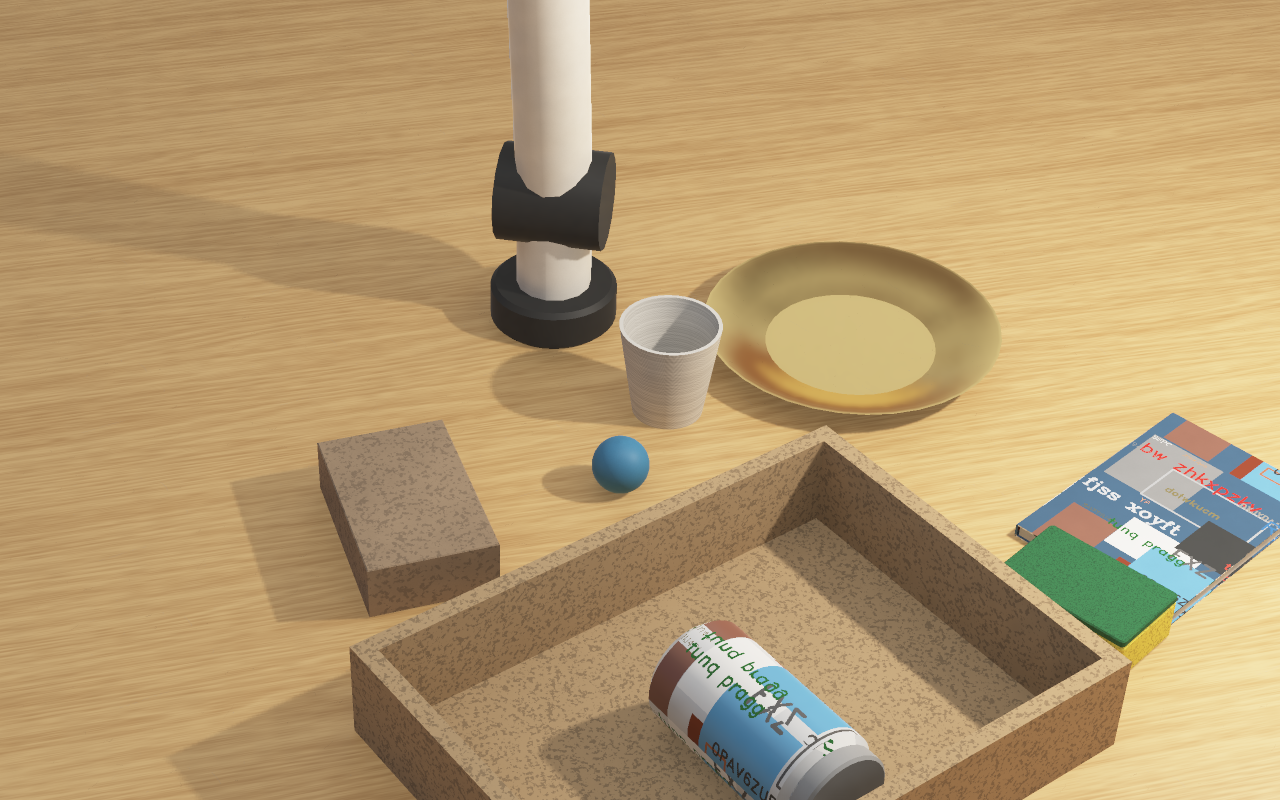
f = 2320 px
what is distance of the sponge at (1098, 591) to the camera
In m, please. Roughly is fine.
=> 1.6 m
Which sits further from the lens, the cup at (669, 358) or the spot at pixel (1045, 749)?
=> the cup at (669, 358)
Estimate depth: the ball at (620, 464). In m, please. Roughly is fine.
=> 1.7 m
